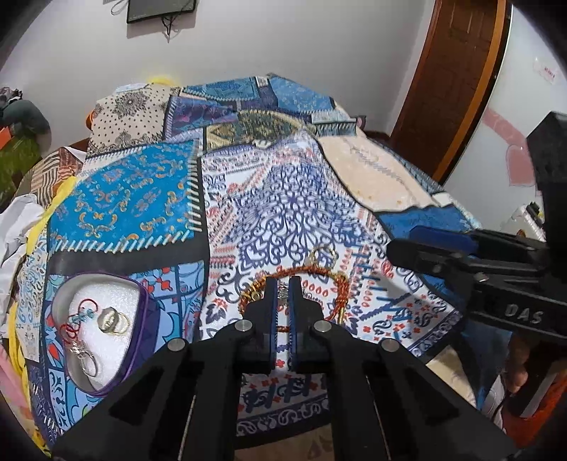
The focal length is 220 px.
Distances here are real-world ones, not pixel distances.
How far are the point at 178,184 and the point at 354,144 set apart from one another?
30.6 centimetres

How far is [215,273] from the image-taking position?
0.15 m

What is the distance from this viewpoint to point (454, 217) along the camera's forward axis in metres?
0.25

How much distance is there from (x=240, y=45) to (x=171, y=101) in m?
0.94

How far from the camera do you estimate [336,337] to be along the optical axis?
7.2 centimetres

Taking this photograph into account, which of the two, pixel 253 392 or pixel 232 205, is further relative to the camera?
pixel 232 205

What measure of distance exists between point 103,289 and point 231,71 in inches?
56.87

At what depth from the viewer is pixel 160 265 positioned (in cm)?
17.6

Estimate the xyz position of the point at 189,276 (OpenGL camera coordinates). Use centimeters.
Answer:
(-8.2, -4.1, -17.3)

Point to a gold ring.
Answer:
[323,256]

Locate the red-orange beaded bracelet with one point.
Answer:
(301, 275)

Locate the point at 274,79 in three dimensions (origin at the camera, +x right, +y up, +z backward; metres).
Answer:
(-0.038, 0.545, -0.661)

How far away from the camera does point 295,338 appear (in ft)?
0.25

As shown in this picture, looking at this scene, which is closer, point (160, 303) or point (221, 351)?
point (221, 351)

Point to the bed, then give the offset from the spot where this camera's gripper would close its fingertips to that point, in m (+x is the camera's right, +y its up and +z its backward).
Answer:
(269, 213), offset (-0.011, 0.047, -0.044)

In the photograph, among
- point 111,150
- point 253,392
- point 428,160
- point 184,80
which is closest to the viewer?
point 253,392

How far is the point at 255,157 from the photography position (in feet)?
0.91

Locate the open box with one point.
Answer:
[106, 333]

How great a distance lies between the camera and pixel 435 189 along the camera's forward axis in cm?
30.8

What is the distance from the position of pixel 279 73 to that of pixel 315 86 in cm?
32.2

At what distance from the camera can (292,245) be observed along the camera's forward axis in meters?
0.16
